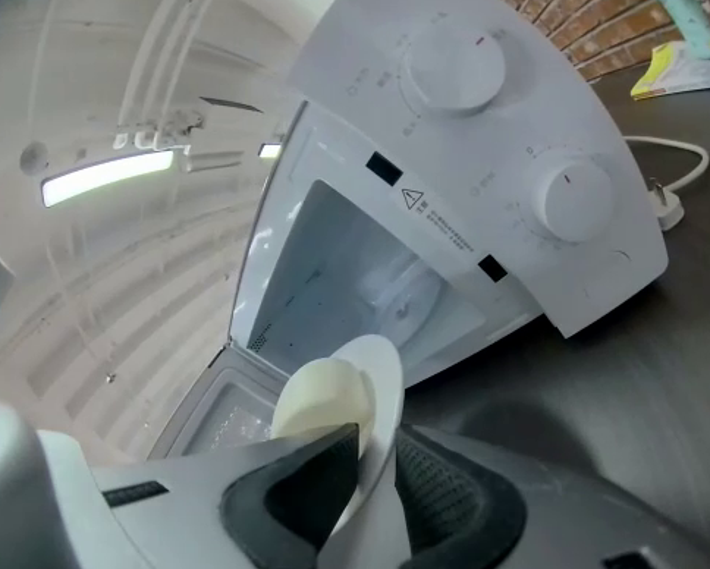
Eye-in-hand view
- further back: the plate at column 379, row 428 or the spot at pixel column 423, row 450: the plate at column 379, row 428
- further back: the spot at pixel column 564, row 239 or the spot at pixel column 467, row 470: the spot at pixel column 564, row 239
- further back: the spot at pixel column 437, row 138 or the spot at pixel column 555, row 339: the spot at pixel column 555, row 339
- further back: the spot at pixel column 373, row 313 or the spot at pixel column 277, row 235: the spot at pixel column 373, row 313
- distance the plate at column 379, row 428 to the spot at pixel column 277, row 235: 17.0 cm
